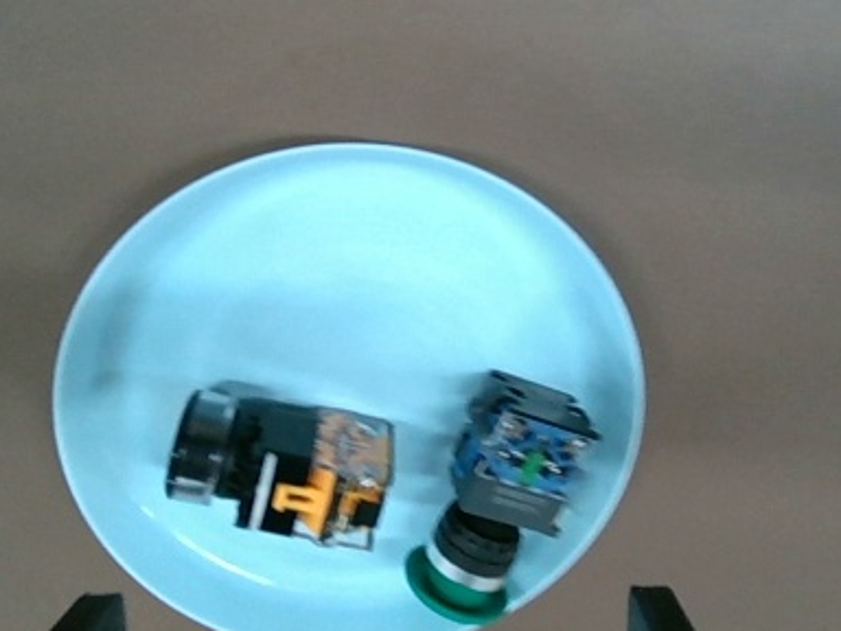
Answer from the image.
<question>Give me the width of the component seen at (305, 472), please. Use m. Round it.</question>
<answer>roughly 0.04 metres</answer>
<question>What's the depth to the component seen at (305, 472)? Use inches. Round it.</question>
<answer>10 inches or so.</answer>
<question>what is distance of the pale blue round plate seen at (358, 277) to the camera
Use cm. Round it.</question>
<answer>Estimated at 27 centimetres.</answer>
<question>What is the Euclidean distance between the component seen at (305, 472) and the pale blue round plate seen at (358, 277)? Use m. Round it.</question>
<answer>Best guess: 0.06 metres.</answer>
